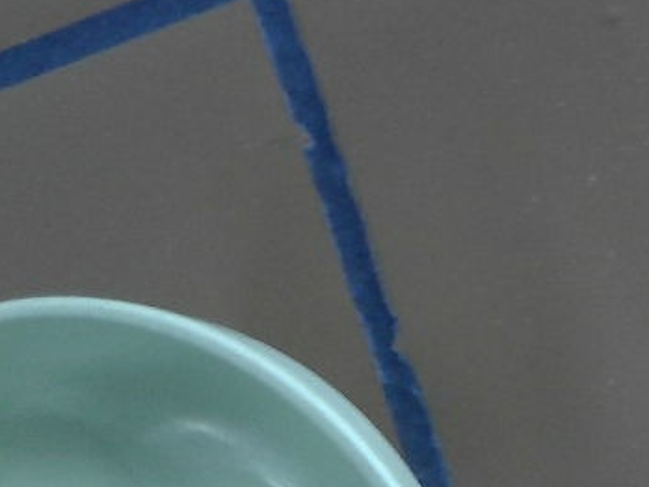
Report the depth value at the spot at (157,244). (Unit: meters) The range from the camera to the spot at (157,244) is 0.238 meters.
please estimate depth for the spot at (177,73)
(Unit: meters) The spot at (177,73) appears at a camera distance of 0.231 meters.
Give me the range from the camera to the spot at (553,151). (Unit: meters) From the viewpoint of this photo, the spot at (553,151) is 0.211 meters away.
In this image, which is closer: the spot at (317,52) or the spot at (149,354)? Of the spot at (317,52) and the spot at (149,354), the one in front from the camera's view is the spot at (149,354).
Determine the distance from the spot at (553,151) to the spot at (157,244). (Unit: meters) The direct distance between the spot at (553,151) and the spot at (157,244) works out to 0.108 meters.
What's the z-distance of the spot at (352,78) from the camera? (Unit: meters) From where the picture was taken, the spot at (352,78) is about 0.220 meters away.
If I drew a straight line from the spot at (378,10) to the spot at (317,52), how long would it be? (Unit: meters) The spot at (378,10) and the spot at (317,52) sit about 0.019 meters from each other.
